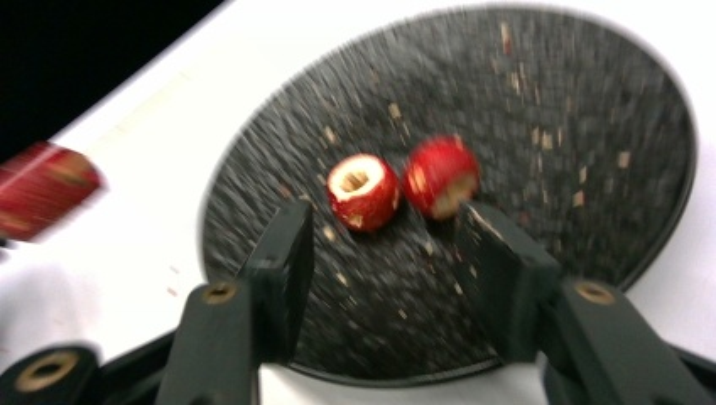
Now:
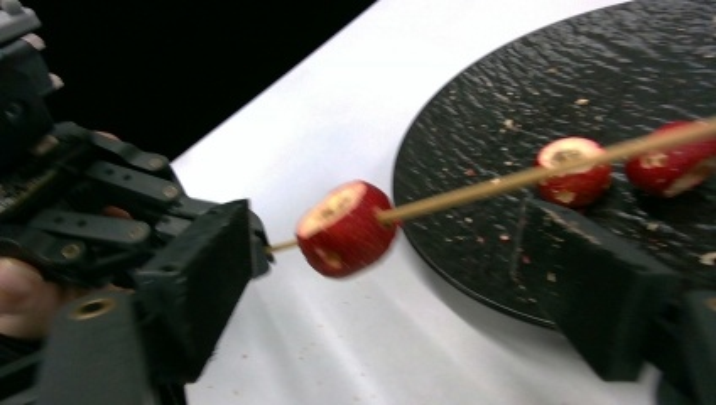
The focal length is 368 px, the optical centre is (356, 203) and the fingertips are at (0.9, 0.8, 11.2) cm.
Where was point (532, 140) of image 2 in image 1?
[346, 153]
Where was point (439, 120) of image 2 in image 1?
[265, 133]
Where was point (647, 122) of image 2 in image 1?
[443, 133]
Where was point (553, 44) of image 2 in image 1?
[379, 49]
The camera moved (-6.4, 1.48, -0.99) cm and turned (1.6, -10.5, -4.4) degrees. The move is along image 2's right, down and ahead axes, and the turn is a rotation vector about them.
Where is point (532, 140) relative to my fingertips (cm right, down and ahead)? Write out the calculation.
In image 1: (346, 153)
Lens distortion: small
Without the rotation = (346, 153) rotated by (-1.6, 10.5, 4.4) degrees = (417, 165)
Disparity in x = 417 - 532 = -115 px
Pixels from centre = 417 - 356 = 61 px
Depth = (focal length · move right - pixels from centre · move ahead) / disparity = (368 · (-6.4) - 61 · (-0.99)) / (-115) = (-2355.2 - (-60.39)) / (-115) = -2294.81 / (-115) = 20.0 cm
Right of the camera = (x - centre x) · depth / focal length = (532 - 356) · 20.0 / 368 = 9.6 cm
Down from the camera = (y - centre y) · depth / focal length = (140 - 203) · 20.0 / 368 = -3.4 cm
Offset = (right, down, depth) - fingertips = (9.6, -3.4, 20.0) - (0.9, 0.8, 11.2) = (8.7, -4.2, 8.8) cm
Between the fingers? no
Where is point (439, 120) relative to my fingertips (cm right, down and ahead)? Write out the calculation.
In image 1: (265, 133)
Lens distortion: small
Without the rotation = (265, 133) rotated by (-1.6, 10.5, 4.4) degrees = (339, 141)
Disparity in x = 339 - 439 = -100 px
Pixels from centre = 339 - 356 = -17 px
Depth = (focal length · move right - pixels from centre · move ahead) / disparity = (368 · (-6.4) - (-17) · (-0.99)) / (-100) = (-2355.2 - 16.83) / (-100) = -2372.03 / (-100) = 23.7 cm
Right of the camera = (x - centre x) · depth / focal length = (439 - 356) · 23.7 / 368 = 5.3 cm
Down from the camera = (y - centre y) · depth / focal length = (120 - 203) · 23.7 / 368 = -5.3 cm
Offset = (right, down, depth) - fingertips = (5.3, -5.3, 23.7) - (0.9, 0.8, 11.2) = (4.4, -6.1, 12.5) cm
Between the fingers? no
